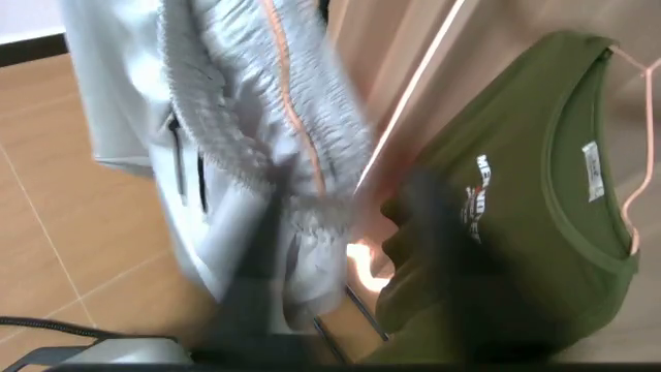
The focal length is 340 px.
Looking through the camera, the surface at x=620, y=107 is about 47.6 centimeters away.
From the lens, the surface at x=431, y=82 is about 66.0 centimeters away.
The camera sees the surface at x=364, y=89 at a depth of 80.3 centimeters.
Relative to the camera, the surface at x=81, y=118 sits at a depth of 128.5 centimeters.
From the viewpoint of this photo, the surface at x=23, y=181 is 112.1 centimeters away.
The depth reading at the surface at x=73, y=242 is 105.7 centimeters.
